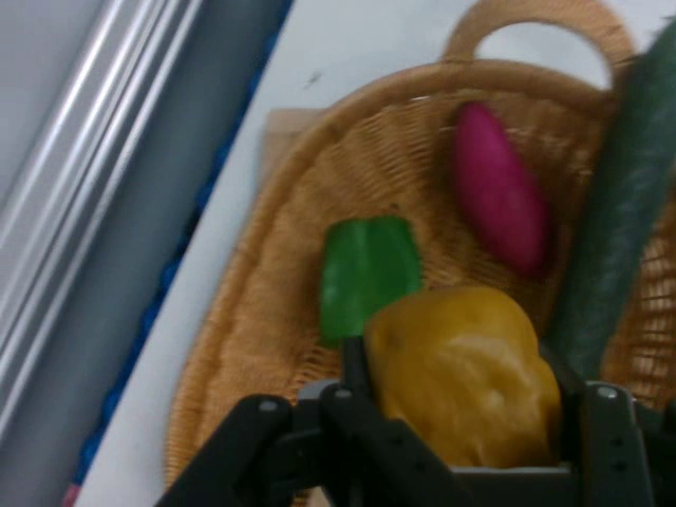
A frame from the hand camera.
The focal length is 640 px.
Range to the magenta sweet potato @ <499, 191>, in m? Roughly 0.379 m
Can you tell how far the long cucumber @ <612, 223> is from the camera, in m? Roughly 0.321 m
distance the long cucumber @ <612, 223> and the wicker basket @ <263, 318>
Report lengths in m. Roughly 0.208 m
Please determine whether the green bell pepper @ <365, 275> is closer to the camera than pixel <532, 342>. Nope
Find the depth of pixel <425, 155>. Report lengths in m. Roughly 0.422 m
